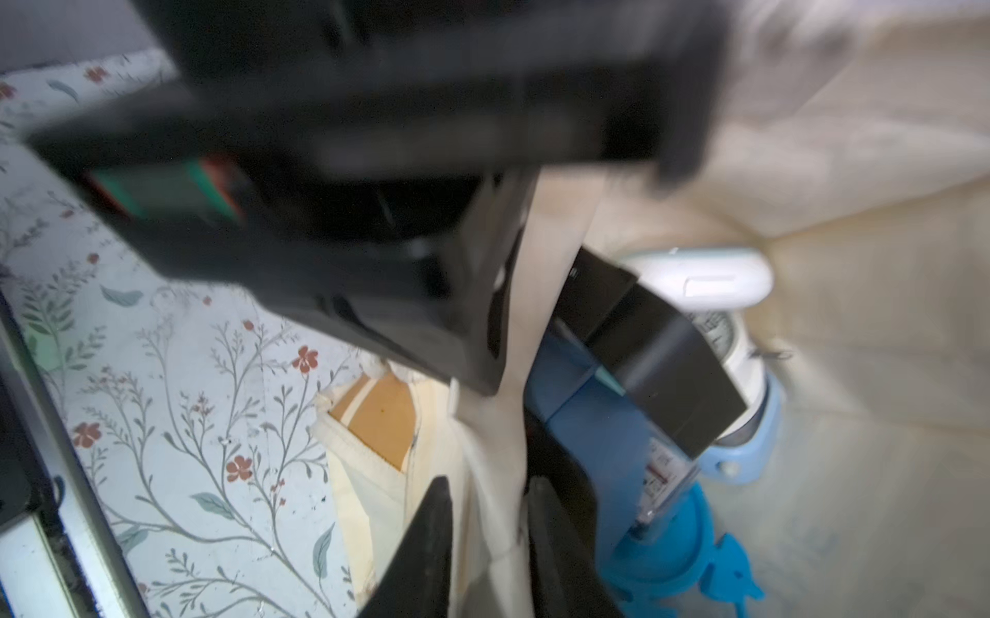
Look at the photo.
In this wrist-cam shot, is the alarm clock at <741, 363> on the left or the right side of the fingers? Right.
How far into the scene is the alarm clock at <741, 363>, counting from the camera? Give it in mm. Approximately 236 mm.
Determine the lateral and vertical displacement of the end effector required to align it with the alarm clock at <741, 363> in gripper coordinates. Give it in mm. Right 170 mm, then down 52 mm.
